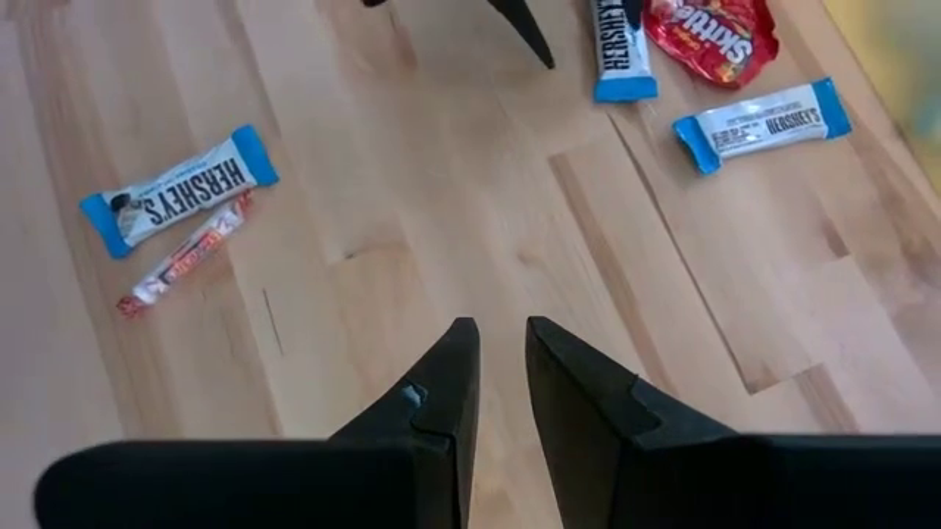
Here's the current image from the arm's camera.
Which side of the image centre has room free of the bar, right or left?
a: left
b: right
b
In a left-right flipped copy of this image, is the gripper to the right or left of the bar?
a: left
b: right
a
